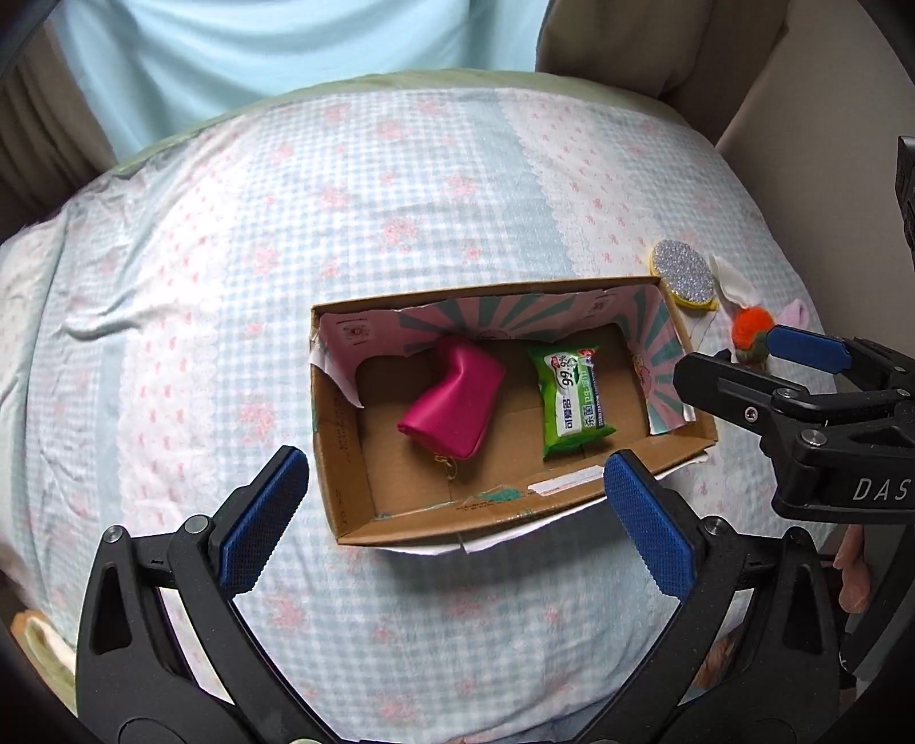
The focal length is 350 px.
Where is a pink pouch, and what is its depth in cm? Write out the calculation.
Location: (449, 419)
Opposite edges: (431, 451), (480, 348)
Size in pixels = sqrt((480 - 431)**2 + (451 - 348)**2) = 114 px
Physical size ~ 9.5 cm
Distance from the camera = focal length * physical size / size in pixels = 350 * 9.5 / 114 = 29.2 cm
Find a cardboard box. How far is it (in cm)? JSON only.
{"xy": [386, 491], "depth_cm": 28.9}
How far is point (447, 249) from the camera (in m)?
0.385
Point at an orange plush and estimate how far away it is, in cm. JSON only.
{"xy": [751, 327], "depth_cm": 34.5}
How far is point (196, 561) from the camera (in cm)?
5.0
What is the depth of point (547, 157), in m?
0.450
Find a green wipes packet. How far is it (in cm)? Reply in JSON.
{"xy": [573, 416], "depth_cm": 29.8}
